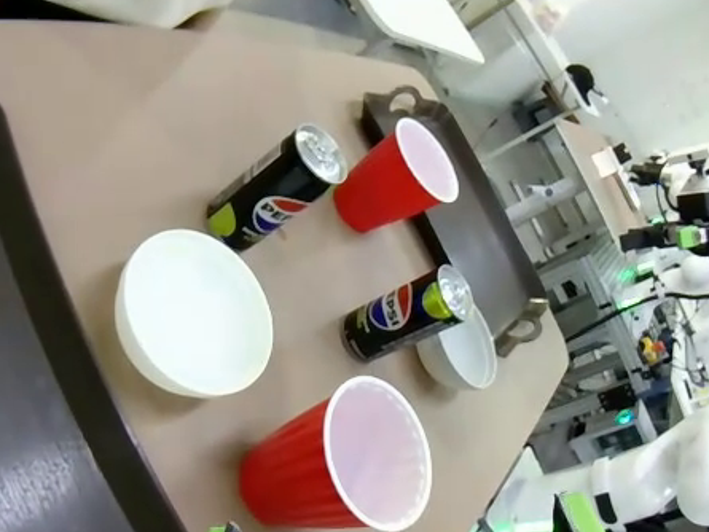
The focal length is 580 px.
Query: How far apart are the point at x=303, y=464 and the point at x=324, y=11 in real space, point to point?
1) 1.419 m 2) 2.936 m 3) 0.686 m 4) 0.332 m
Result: 2
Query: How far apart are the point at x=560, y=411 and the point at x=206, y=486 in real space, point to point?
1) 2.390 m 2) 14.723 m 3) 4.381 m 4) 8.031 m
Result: 1
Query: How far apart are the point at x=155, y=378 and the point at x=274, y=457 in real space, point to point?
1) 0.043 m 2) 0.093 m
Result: 2
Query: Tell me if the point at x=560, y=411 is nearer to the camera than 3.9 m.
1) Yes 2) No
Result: 1
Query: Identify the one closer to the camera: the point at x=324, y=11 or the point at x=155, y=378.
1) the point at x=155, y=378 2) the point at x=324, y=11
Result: 1
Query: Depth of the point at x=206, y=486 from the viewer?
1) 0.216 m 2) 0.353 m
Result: 2
